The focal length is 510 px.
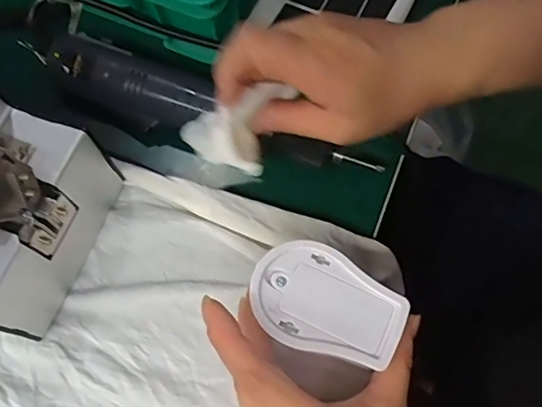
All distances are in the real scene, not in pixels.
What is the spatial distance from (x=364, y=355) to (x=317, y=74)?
0.15m

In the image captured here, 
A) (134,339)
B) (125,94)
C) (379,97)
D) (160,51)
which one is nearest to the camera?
(379,97)

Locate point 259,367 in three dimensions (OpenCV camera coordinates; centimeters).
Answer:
(-0.6, 8.3, 26.0)

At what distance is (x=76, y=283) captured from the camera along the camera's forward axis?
0.36 meters

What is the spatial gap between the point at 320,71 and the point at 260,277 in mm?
121

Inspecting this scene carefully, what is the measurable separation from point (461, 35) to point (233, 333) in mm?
200

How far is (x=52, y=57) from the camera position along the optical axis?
392 millimetres

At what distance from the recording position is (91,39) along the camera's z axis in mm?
394

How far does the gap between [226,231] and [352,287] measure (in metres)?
0.10

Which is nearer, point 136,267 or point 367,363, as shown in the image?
point 367,363

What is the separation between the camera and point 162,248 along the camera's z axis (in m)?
0.36

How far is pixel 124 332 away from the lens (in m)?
0.35

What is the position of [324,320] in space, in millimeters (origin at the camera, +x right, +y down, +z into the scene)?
(31, 67, 291)

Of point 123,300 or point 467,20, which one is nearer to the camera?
point 467,20

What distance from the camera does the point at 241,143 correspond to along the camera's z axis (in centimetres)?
30.0

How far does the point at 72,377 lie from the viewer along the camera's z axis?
33.5 centimetres

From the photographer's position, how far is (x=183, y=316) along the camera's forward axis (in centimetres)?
34.6

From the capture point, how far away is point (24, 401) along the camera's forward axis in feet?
1.08

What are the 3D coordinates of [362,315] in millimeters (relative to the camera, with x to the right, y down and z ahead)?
(53, 64, 292)

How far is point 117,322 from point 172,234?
0.230ft

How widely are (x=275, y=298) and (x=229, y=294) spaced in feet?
0.19

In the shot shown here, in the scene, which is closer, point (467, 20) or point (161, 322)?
point (467, 20)

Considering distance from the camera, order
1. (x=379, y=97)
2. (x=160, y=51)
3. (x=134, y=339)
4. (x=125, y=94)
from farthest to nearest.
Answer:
1. (x=160, y=51)
2. (x=125, y=94)
3. (x=134, y=339)
4. (x=379, y=97)
